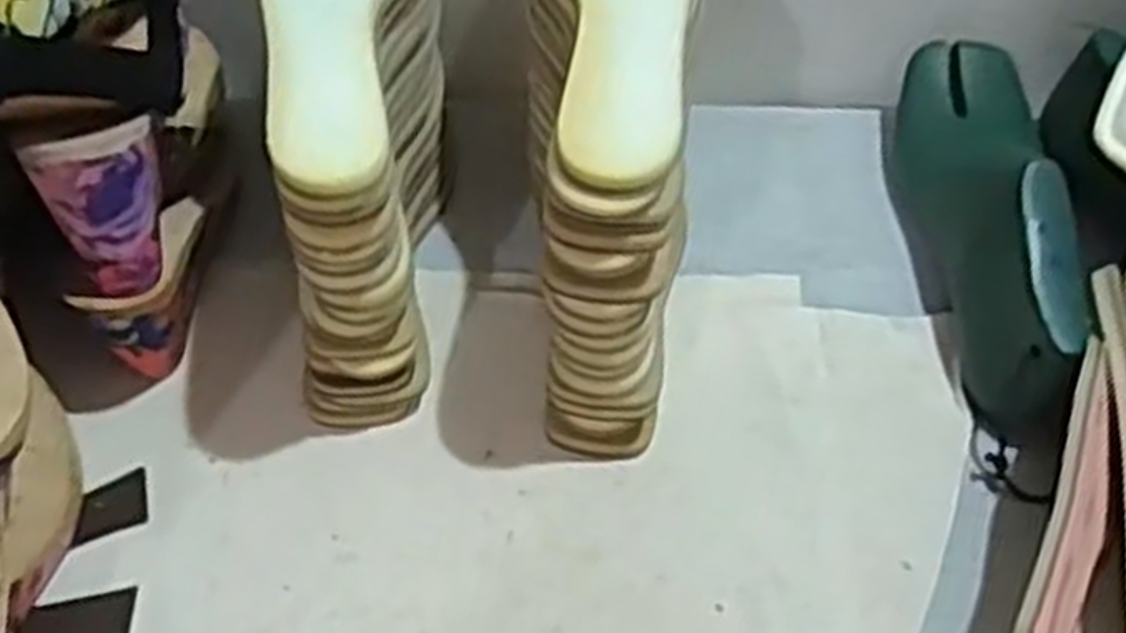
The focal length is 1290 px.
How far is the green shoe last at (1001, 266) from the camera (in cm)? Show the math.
Opposite edges: (922, 45), (1057, 419)
Real size ≈ 21.7 cm
Size in the image = √((1057 − 922)² + (419 − 45)²) = 398 px
Depth = focal length × real size / size in the image = 1290 × 21.7 / 398 = 70.3 cm
